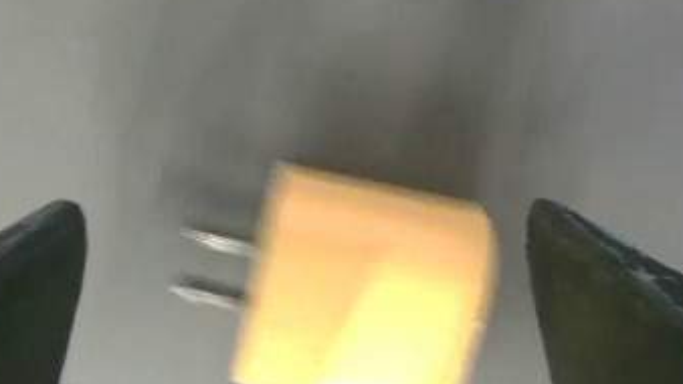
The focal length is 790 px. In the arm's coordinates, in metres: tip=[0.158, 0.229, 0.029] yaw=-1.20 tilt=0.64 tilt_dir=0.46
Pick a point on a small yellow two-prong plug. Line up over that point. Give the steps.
Small yellow two-prong plug: at (366, 294)
Going straight down, the gripper lands at: (305, 215)
Error right in the picture ~ 0.011 m
Error up in the picture ~ -0.015 m
Picture right, in the arm's axes = (cos(yaw), sin(yaw)) = (cos(-1.20), sin(-1.20)) = (0.362, -0.932)
Picture up, in the arm's axes = (-sin(yaw), cos(yaw)) = (0.932, 0.362)
Move = error right * picture right + error up * picture up = 0.011 * (0.362, -0.932) + (-0.015) * (0.932, 0.362) = (-0.010, -0.016) m
Goal = tip + move = (0.158, 0.229) + (-0.010, -0.016) = (0.148, 0.213) m
Length of the move = sqrt((-0.010)**2 + (-0.016)**2) = 0.019 m
Lined up before moving (within 0.02 m)? 0.019 < 0.02, so yes
